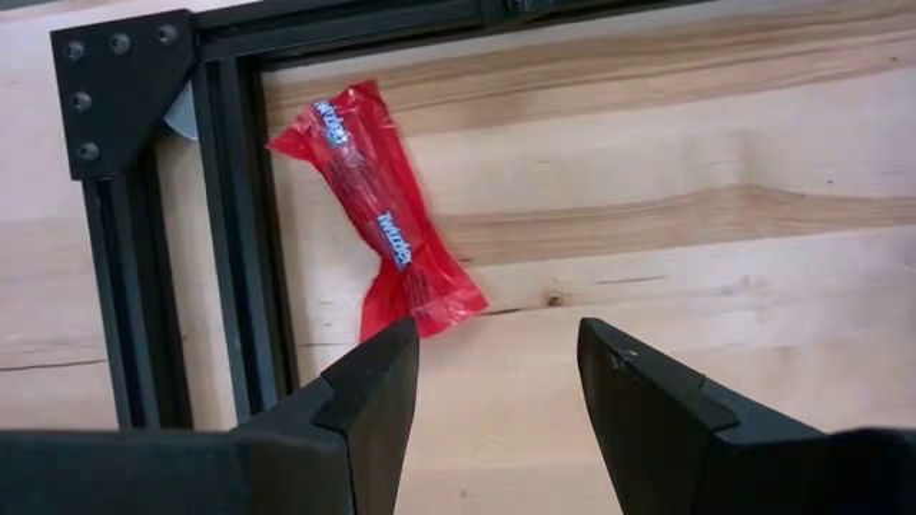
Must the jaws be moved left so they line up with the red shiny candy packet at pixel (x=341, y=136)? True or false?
true
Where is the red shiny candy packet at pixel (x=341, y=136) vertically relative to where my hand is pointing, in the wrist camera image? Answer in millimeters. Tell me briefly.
A correction of 39 mm up.
